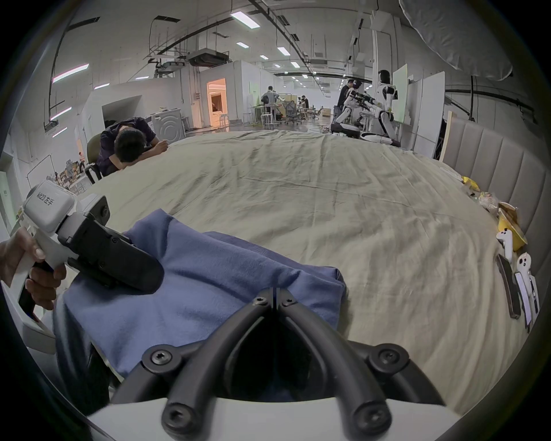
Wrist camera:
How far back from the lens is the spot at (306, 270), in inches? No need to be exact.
roughly 5 inches

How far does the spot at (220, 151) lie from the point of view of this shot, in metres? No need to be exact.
roughly 0.54 metres

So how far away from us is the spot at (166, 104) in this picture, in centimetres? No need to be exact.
roughly 469 centimetres

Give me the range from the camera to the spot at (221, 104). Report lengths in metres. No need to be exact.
roughly 5.68 metres

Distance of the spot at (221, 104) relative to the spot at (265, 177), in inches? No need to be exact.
roughly 303 inches

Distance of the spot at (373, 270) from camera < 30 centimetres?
yes

